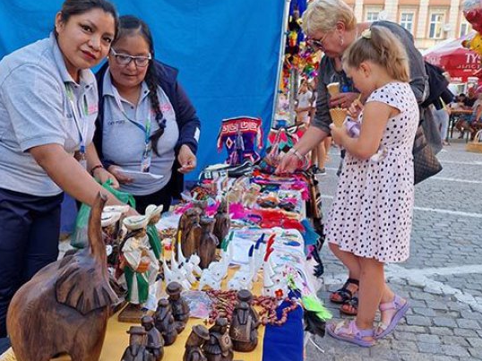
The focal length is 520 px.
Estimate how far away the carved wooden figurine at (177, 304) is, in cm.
145.0
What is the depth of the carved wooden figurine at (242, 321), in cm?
131.6
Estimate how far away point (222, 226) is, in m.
2.061
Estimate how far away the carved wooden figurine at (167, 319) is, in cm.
135.6
